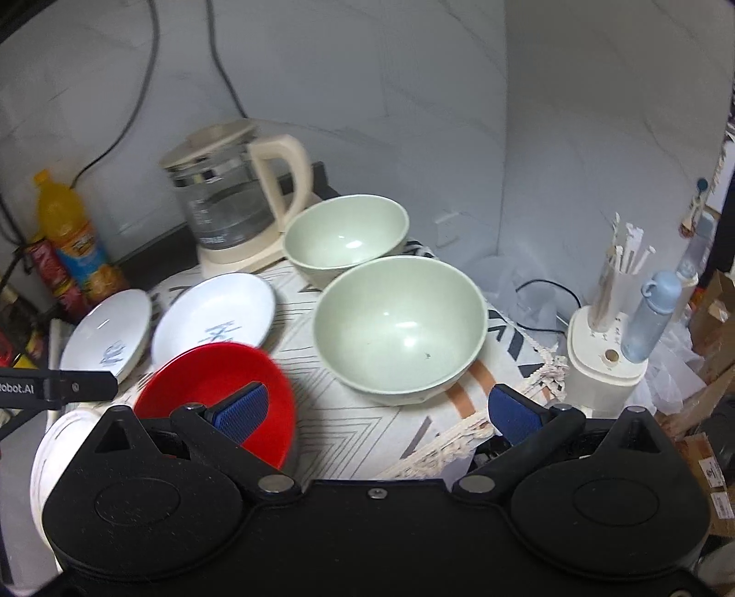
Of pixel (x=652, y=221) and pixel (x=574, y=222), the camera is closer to pixel (x=652, y=221).
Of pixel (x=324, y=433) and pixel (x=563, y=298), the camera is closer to pixel (x=324, y=433).
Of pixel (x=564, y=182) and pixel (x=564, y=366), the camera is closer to pixel (x=564, y=366).
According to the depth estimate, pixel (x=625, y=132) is 0.525 m from the camera.
